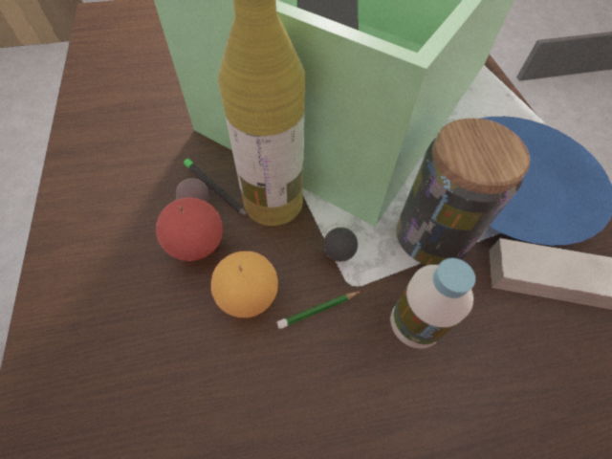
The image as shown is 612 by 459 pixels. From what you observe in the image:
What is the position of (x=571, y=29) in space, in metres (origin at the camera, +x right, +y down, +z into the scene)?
(1.507, -1.137, 2.125)

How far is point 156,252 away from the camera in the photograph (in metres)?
0.441

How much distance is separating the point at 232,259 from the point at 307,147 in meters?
0.155

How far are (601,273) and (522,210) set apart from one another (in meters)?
0.110

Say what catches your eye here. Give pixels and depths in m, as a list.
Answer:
- bottle (433, 303): 0.314 m
- ball (192, 189): 0.444 m
- jar (460, 188): 0.325 m
- pencil (315, 310): 0.400 m

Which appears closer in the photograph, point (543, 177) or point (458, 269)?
point (458, 269)

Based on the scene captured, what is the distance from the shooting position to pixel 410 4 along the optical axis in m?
0.628

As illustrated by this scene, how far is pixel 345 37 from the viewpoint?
299 millimetres

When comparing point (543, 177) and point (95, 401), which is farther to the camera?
point (543, 177)

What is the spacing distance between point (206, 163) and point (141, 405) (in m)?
0.305

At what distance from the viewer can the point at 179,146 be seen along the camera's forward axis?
0.532m

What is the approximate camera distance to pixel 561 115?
1737 mm

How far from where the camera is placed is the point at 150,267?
0.431 m

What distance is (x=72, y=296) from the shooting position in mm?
411

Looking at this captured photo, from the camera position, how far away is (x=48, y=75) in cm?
182.2

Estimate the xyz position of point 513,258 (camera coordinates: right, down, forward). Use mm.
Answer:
(229, 32, 413)

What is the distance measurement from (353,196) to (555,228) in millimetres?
251

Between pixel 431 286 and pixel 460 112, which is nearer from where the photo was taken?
pixel 431 286
